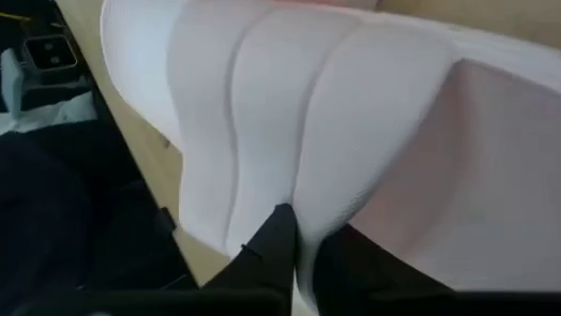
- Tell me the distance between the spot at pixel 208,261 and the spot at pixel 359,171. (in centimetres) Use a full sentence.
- The Euclidean distance from the spot at pixel 208,261 to the spot at pixel 359,171 measures 27.6 cm.
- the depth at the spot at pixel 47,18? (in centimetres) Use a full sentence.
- Looking through the camera, the spot at pixel 47,18 is about 39.3 cm away.
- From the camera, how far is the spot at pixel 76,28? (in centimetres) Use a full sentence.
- In camera coordinates, the spot at pixel 76,28 has a depth of 38.0 cm.
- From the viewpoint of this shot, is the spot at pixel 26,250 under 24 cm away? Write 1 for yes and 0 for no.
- 0
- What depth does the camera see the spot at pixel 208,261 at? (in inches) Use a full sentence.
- The spot at pixel 208,261 has a depth from the camera of 12.9 in.
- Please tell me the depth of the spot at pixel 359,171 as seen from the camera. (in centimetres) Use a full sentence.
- The camera sees the spot at pixel 359,171 at a depth of 8.4 cm.
